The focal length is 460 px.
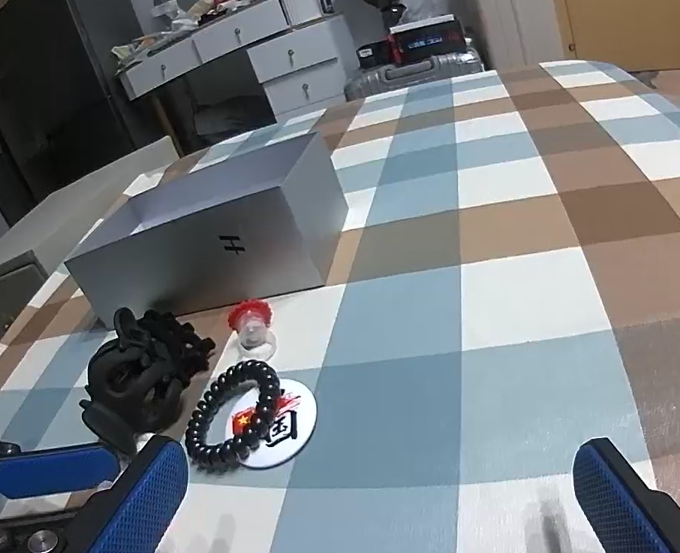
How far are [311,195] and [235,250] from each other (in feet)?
0.179

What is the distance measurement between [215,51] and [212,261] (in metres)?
1.706

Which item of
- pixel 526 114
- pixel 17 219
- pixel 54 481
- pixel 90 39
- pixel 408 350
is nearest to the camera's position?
pixel 54 481

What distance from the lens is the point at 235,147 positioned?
0.664 meters

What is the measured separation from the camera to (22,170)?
2168 mm

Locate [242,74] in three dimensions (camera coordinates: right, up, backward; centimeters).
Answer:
(-49.2, 99.6, -209.6)

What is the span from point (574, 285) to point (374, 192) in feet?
0.621

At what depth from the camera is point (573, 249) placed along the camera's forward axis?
213 millimetres

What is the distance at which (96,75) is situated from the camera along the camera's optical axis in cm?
174.5

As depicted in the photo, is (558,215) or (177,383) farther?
(558,215)

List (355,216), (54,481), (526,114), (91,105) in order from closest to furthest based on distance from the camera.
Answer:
1. (54,481)
2. (355,216)
3. (526,114)
4. (91,105)

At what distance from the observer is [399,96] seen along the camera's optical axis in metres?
0.595

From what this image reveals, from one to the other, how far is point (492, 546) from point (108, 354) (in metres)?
0.178

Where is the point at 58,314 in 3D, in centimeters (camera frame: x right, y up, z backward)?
(-28.1, -3.2, -39.7)

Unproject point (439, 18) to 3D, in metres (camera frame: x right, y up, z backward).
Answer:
(0.299, 0.837, -1.302)

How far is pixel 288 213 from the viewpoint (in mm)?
238

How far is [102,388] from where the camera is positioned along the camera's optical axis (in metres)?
0.188

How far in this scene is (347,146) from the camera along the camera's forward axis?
1.555 feet

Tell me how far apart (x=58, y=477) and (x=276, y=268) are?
160 millimetres

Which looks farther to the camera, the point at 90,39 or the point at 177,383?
the point at 90,39

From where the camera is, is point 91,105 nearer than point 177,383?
No

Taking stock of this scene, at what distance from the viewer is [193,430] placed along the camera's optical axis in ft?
0.624

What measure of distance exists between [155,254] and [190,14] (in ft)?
6.181
